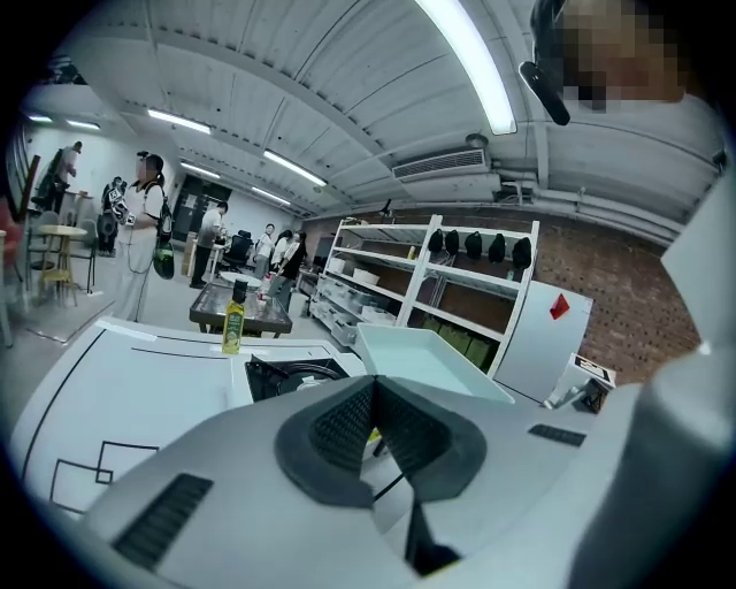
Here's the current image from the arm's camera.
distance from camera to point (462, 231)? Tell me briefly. Approximately 1.56 m.
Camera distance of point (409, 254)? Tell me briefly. 2.29 m, roughly.
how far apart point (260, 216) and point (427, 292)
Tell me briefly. Close to 5.91 m.
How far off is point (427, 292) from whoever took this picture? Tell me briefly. Somewhere near 2.43 m.
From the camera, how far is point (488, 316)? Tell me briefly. Approximately 1.84 m.
